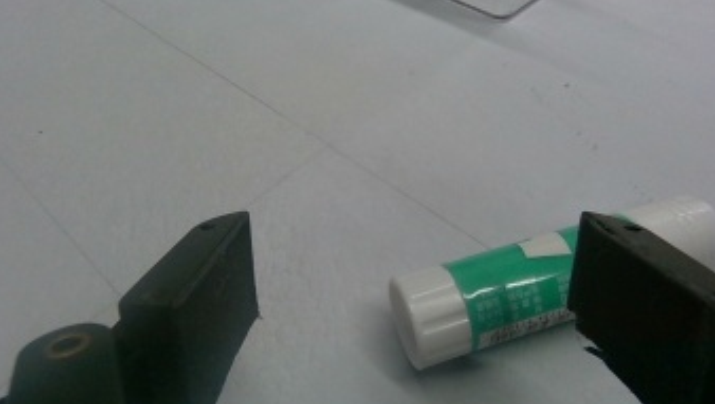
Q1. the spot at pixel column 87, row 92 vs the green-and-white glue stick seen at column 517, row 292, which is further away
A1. Comparing how far the spot at pixel column 87, row 92 and the green-and-white glue stick seen at column 517, row 292 are from the camera, the farther is the spot at pixel column 87, row 92.

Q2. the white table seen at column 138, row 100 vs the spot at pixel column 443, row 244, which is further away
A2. Comparing how far the white table seen at column 138, row 100 and the spot at pixel column 443, row 244 are from the camera, the farther is the white table seen at column 138, row 100.

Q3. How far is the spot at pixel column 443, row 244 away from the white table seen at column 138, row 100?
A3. Taking depth into account, the spot at pixel column 443, row 244 and the white table seen at column 138, row 100 are 15.3 cm apart.

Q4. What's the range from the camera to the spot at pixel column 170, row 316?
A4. The spot at pixel column 170, row 316 lies at roughly 6.5 cm from the camera.

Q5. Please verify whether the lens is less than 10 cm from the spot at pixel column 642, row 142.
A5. no

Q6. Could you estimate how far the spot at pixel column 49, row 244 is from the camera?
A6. Measured from the camera, the spot at pixel column 49, row 244 is 16.4 cm away.

